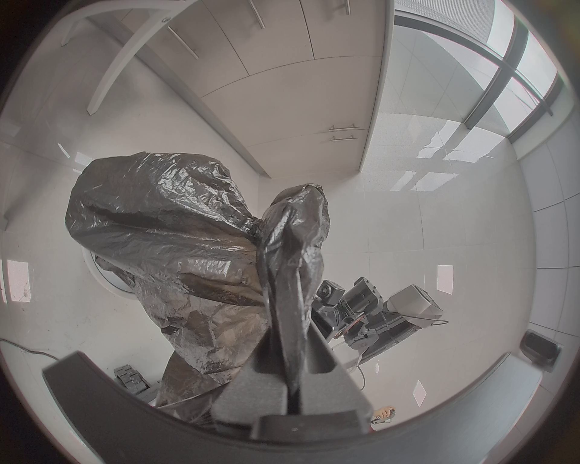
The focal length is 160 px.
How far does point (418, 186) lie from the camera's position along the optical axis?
0.896 m

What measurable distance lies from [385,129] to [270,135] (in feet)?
3.257

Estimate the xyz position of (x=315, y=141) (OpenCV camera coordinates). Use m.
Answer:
(0.136, -0.484, 0.753)

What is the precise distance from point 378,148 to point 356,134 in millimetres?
507

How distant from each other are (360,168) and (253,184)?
0.785 metres

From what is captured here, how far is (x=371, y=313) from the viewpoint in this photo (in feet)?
0.743

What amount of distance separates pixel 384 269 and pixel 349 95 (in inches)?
37.95

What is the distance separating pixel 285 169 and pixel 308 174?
187 millimetres

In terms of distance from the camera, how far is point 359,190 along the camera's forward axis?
1010 millimetres

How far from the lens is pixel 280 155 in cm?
88.5

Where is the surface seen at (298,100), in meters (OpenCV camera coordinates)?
(0.033, -0.517, 0.497)

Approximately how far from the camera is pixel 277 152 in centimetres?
85.8

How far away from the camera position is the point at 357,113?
0.538 m

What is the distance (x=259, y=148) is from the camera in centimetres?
81.3

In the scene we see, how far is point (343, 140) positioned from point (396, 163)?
1.814ft

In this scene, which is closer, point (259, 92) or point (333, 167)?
point (259, 92)

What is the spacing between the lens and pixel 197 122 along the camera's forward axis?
568mm

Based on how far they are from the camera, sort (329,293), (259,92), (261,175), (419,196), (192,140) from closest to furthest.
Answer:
(329,293) < (259,92) < (192,140) < (419,196) < (261,175)

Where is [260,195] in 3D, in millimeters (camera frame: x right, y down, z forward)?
(-232, -296, 1209)

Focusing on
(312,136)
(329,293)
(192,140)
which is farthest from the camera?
(312,136)

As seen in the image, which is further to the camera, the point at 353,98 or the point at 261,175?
the point at 261,175

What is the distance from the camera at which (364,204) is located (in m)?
0.991

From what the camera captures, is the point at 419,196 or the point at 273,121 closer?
the point at 273,121
